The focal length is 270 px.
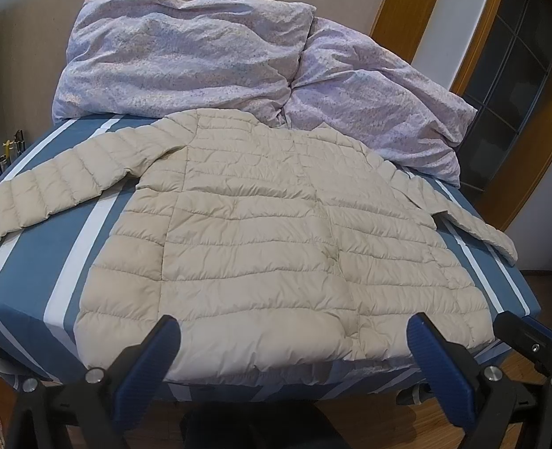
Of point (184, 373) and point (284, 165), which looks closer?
point (184, 373)

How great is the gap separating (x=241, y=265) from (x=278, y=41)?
583mm

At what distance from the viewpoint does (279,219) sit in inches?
13.80

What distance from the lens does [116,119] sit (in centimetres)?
54.9

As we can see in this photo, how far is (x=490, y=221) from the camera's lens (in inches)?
58.08

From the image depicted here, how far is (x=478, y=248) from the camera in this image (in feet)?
1.64

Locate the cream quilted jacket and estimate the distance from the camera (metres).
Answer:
(261,236), 0.321 metres

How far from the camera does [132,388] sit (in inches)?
2.48

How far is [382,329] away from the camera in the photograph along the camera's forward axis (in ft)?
0.85

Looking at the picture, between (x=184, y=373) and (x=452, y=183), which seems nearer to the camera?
(x=184, y=373)

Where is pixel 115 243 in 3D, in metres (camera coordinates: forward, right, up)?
(0.262, -0.177, -0.017)

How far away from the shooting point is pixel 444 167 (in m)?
0.72

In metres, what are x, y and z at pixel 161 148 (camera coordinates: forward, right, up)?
(0.413, -0.191, 0.127)

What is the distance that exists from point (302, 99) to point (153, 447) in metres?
1.13

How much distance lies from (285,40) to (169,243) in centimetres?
58.2

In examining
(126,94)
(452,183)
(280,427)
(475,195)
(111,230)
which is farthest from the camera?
(475,195)

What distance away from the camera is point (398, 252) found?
14.69 inches

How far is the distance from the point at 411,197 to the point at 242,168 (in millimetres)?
353
